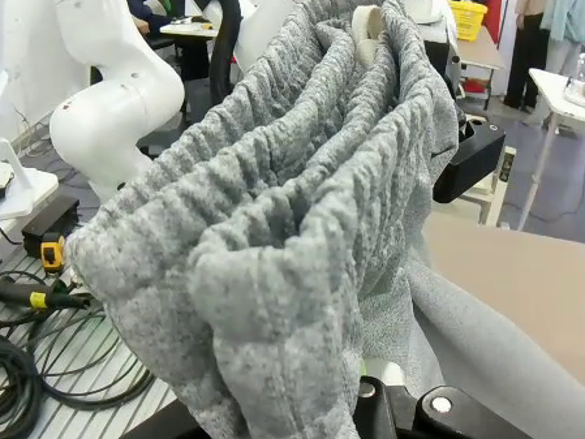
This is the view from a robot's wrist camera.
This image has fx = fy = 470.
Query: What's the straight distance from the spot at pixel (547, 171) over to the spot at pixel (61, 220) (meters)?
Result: I'd say 3.165 meters.
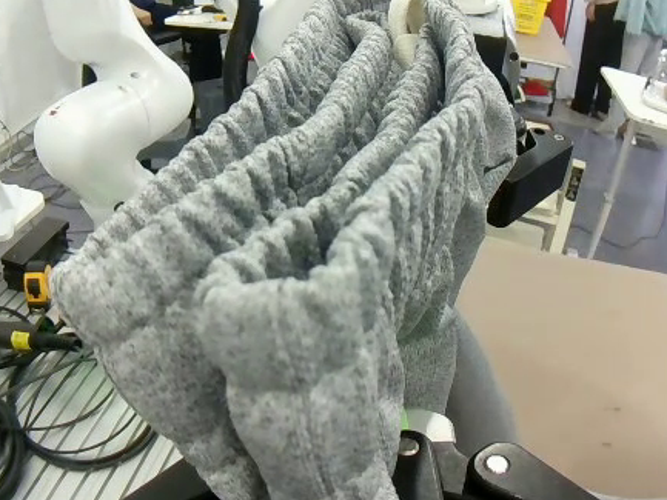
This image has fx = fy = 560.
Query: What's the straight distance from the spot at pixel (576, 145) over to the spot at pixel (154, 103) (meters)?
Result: I'd say 3.505 meters.
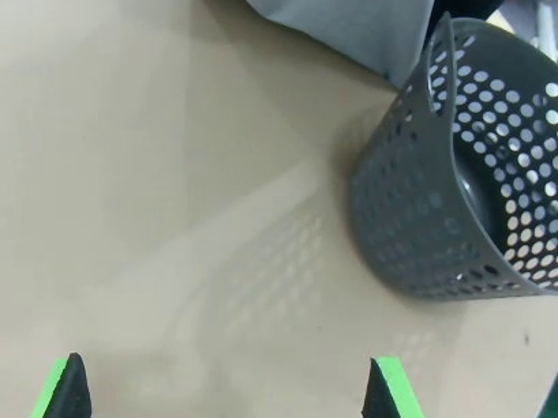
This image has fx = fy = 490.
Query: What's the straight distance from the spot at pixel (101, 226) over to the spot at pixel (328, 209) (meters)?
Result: I'd say 0.229 meters.
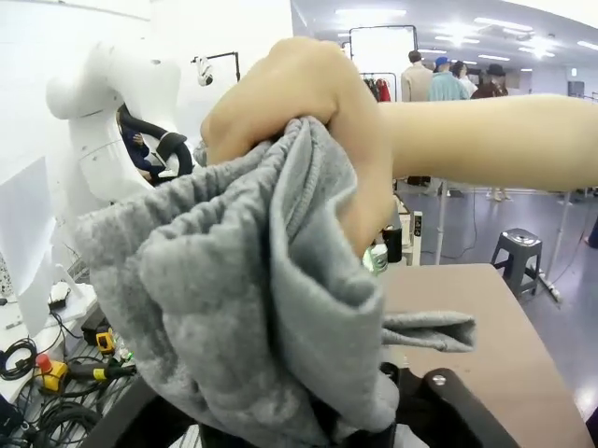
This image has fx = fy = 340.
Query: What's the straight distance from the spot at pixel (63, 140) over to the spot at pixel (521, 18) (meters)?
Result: I'd say 6.456 meters.
